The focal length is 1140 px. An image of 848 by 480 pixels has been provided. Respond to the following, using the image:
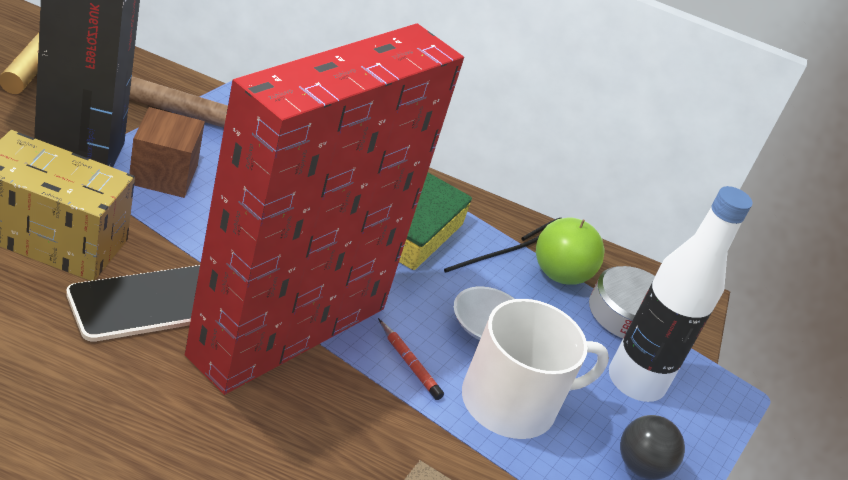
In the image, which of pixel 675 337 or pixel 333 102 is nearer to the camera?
pixel 333 102

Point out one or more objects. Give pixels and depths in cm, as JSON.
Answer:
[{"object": "box", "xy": [315, 198], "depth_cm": 89.0}, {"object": "mug", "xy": [517, 386], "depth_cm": 98.1}]

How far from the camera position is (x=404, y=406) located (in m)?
1.019

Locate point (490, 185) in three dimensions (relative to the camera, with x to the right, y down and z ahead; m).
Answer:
(0.100, -0.082, 1.716)

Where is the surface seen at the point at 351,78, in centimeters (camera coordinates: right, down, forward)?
(-5.4, -12.1, 85.8)

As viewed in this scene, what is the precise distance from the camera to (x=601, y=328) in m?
1.166

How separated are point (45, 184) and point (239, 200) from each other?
0.783ft

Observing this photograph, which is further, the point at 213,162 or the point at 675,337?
the point at 213,162

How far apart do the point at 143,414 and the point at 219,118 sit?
0.412m

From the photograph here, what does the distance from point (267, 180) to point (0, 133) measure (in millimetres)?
463

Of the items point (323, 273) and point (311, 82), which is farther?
point (323, 273)

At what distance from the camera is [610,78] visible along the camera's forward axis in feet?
5.114

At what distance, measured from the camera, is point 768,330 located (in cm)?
234.4

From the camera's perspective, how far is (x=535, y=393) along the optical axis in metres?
0.984

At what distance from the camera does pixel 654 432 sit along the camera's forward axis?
993 mm

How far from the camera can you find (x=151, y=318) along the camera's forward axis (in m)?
1.009

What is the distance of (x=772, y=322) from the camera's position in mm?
2367

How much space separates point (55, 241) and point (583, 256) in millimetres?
511
